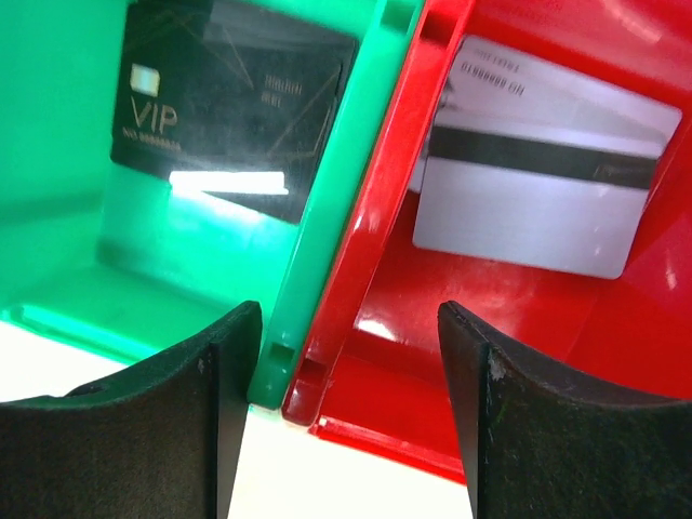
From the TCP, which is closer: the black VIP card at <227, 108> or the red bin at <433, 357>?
red bin
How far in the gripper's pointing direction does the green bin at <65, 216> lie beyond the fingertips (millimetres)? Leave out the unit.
38
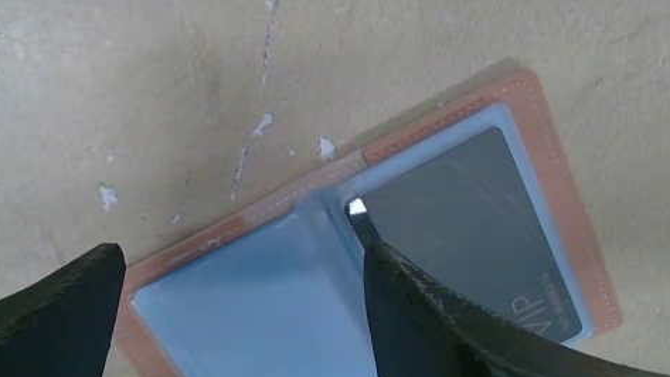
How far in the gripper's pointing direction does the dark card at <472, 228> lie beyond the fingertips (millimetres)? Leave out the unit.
21
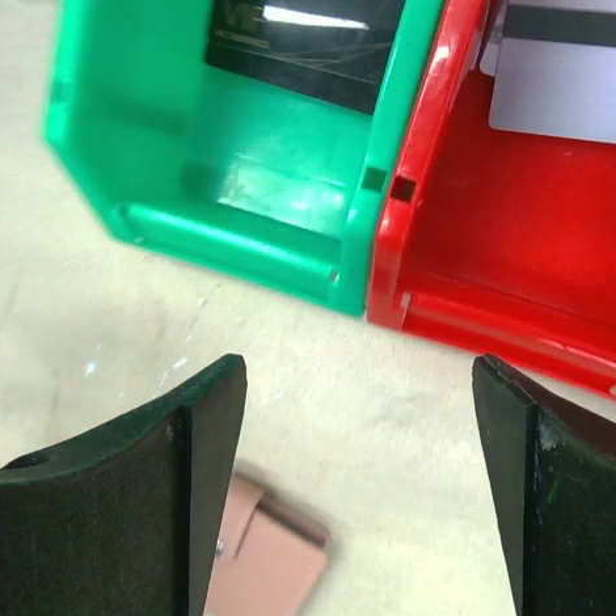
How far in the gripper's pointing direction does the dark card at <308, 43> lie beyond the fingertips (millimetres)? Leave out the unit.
149
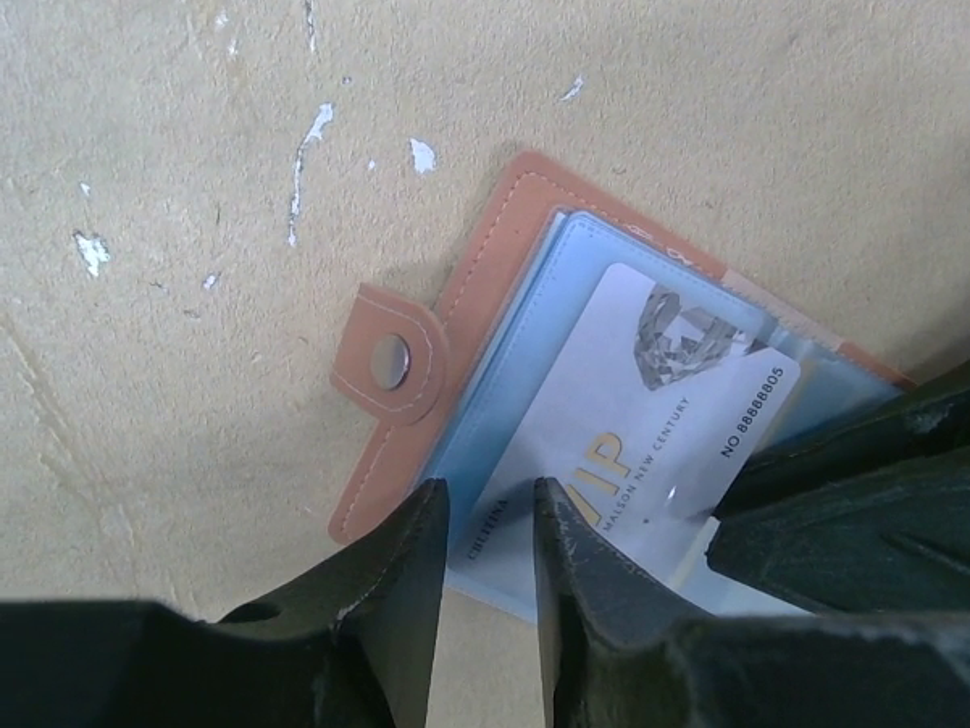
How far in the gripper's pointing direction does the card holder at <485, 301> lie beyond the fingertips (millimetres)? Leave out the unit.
32
